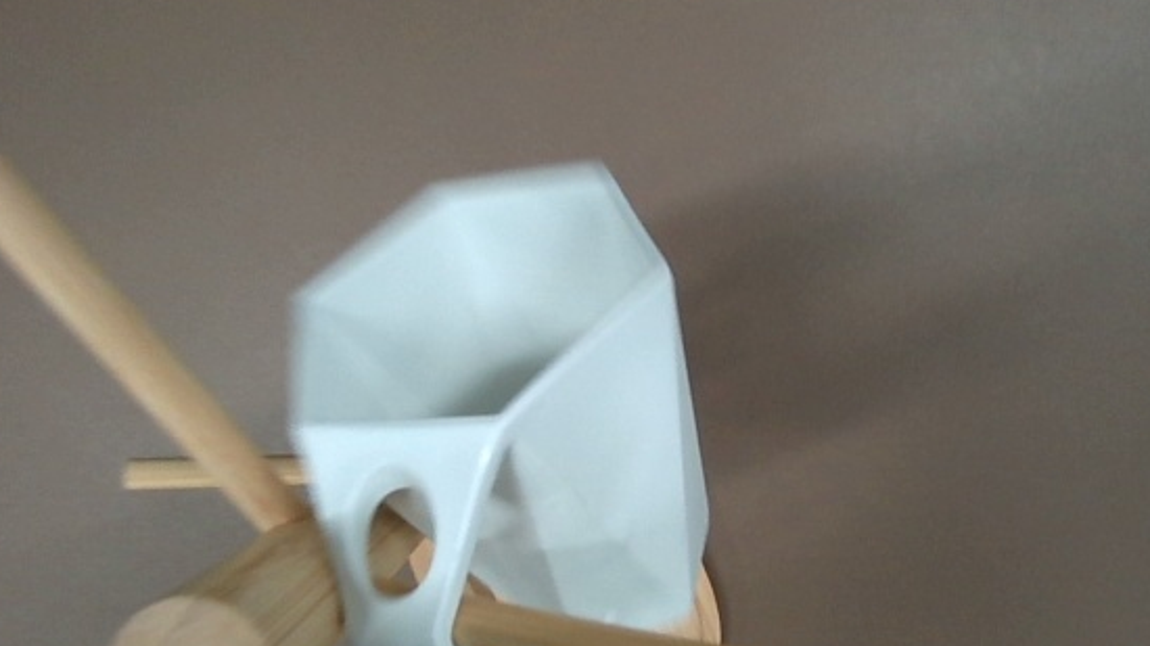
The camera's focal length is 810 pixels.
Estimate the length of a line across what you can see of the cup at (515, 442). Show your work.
Real span ~ 7.9 cm
Edges: (309, 474), (692, 415)
Apparent span = sqrt((692 - 309)**2 + (474 - 415)**2) = 388 px
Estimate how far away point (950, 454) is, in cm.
41.4
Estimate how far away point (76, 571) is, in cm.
40.9
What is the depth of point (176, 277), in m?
0.39
